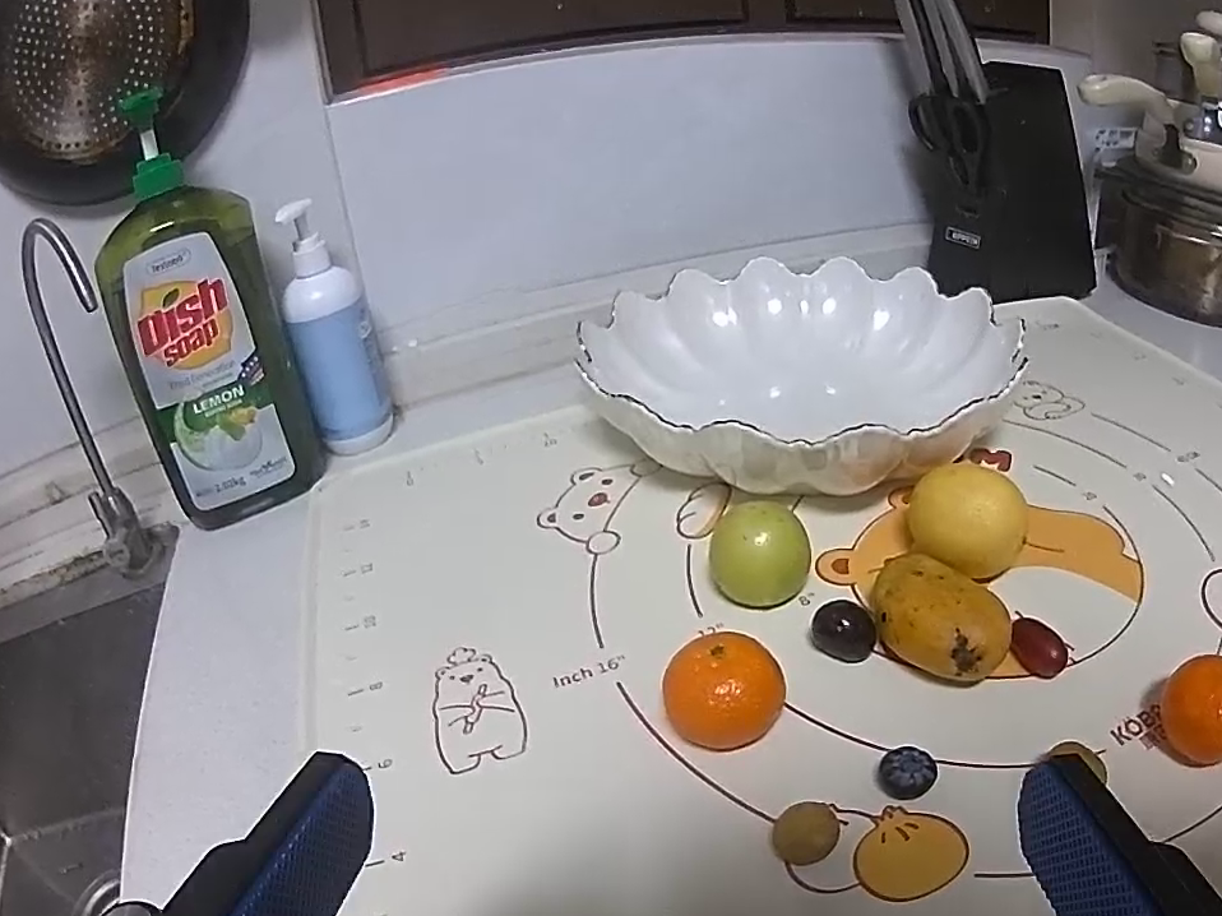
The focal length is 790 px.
After an up-down flip of the picture, where would the yellow lemon sit relative to the smooth green apple: left or right? right
Suppose the dark grape at pixel (x=839, y=628) is pushed on its left side, camera view. Does it slide toward the red grape at pixel (x=1040, y=646)? yes
Turned a quarter turn clockwise, would the red grape at pixel (x=1040, y=646) sit above the smooth green apple in the picture? no
To centre the yellow lemon in the photo, should the yellow lemon be slid left or right, as seen from the camera? left
